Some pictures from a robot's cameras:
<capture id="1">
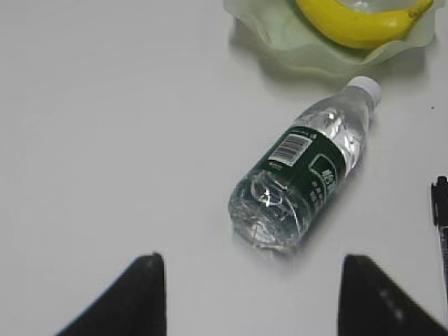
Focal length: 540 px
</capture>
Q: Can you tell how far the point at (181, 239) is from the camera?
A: 411 millimetres
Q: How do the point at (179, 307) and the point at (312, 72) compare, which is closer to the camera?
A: the point at (179, 307)
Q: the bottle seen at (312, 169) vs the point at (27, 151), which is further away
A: the point at (27, 151)
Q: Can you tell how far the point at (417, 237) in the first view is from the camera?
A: 409 millimetres
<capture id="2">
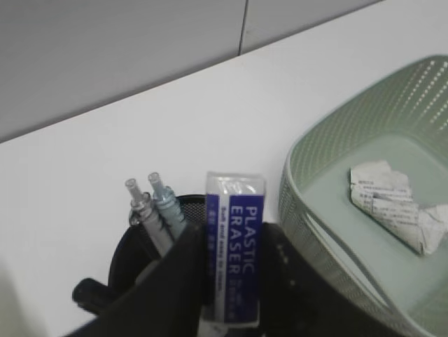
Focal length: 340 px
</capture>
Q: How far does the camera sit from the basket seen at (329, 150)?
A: 292 millimetres
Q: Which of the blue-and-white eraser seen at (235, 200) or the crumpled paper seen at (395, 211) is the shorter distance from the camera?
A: the blue-and-white eraser
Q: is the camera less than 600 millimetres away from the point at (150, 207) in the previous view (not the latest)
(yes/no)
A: yes
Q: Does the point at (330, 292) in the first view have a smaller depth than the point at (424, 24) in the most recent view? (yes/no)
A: yes
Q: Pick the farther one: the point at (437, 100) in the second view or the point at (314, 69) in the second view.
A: the point at (314, 69) in the second view
